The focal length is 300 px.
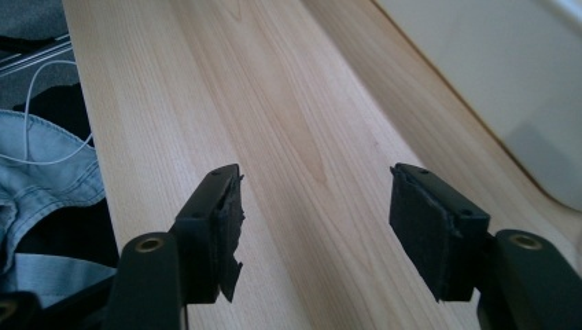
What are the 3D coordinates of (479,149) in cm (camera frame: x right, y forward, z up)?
(10.7, 16.7, 0.9)

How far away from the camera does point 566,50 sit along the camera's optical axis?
10.8 centimetres

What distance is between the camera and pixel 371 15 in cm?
21.1

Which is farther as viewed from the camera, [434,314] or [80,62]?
[80,62]

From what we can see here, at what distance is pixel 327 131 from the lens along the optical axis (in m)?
0.18

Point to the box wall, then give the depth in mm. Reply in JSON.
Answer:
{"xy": [508, 88], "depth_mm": 141}

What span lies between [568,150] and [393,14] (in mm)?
129

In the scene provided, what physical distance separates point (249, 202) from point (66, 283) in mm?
157

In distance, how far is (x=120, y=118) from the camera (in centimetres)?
20.1

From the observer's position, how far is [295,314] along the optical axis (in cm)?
14.6

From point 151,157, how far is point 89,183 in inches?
5.11

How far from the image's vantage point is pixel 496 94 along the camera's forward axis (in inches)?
5.88

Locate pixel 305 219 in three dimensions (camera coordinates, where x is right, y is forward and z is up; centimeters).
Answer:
(0.8, 16.3, -3.0)

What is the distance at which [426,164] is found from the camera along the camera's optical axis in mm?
167

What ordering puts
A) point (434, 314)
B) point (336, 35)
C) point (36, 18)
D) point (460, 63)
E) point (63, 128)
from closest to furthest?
1. point (434, 314)
2. point (460, 63)
3. point (336, 35)
4. point (63, 128)
5. point (36, 18)

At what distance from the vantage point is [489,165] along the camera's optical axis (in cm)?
16.4

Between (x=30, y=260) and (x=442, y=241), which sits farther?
(x=30, y=260)

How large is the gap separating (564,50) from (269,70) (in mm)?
149
